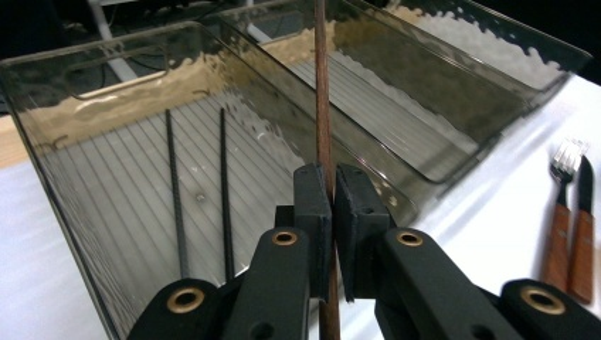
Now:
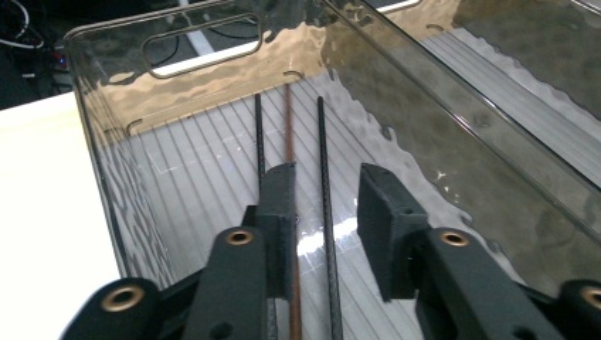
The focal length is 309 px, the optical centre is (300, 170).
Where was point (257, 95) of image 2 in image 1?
[168, 110]
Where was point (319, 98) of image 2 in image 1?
[221, 109]
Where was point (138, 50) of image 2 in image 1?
[60, 77]
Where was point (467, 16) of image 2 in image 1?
[338, 42]
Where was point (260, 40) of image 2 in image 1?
[167, 67]
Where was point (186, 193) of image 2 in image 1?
[111, 188]
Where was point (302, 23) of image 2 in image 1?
[201, 53]
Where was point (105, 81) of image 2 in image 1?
[32, 104]
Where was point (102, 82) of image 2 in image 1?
[30, 106]
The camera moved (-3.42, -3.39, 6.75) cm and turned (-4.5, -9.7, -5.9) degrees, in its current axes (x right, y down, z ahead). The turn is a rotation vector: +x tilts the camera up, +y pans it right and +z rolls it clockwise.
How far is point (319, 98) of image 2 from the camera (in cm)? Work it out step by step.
Same point in image 1: (221, 109)
Lens distortion: small
Without the rotation = (221, 109) rotated by (4.5, 9.7, 5.9) degrees = (282, 80)
Parallax in x = 282 - 319 = -37 px
Pixels from centre = 282 - 300 = -18 px
Depth = (focal length · move right - pixels from centre · move ahead) / parallax = (309 · (-3.42) - (-18) · 6.75) / (-37) = (-1056.78 - (-121.5)) / (-37) = -935.28 / (-37) = 25.3 cm
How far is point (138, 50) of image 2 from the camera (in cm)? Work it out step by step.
Same point in image 1: (60, 77)
Lens distortion: small
Without the rotation = (60, 77) rotated by (4.5, 9.7, 5.9) degrees = (140, 41)
Parallax in y = 41 - 50 = -9 px, too small to triangulate
Estimated depth ≈ 19.5 cm
